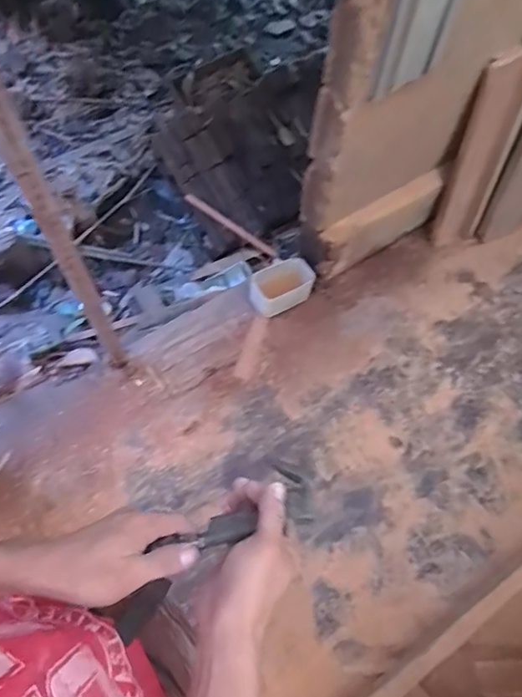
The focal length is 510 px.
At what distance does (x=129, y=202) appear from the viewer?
6.690 ft

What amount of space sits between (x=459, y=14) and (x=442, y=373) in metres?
0.91

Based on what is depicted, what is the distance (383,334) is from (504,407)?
15.68 inches

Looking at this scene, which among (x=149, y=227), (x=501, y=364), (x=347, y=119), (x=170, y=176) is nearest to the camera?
(x=347, y=119)

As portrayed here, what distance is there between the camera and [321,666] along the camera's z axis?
118.9 cm

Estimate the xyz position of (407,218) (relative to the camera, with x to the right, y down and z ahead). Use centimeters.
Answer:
(46.8, -41.4, 162.9)

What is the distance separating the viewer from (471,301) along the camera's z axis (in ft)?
5.39

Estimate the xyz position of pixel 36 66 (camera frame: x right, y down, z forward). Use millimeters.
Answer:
(-985, -1236, 2222)

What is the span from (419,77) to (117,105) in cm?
155.8

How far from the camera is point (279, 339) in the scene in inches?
60.35

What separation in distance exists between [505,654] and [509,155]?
1.32 metres

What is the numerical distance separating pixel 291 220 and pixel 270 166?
0.677ft

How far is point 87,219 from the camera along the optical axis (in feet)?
6.30

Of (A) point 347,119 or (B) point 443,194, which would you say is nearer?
(A) point 347,119

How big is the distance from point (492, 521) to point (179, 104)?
2.02 m

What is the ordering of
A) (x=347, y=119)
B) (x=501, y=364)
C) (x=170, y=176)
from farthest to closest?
(x=170, y=176) > (x=501, y=364) > (x=347, y=119)

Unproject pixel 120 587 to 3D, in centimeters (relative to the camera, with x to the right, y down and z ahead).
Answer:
(-11.4, 19.3, 41.2)

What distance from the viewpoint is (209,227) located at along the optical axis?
1866 mm

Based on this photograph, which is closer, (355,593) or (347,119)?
(347,119)

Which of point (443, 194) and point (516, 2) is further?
point (443, 194)

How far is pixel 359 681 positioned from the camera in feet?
3.87

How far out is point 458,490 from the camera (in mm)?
1372

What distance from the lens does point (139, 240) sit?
2045 mm
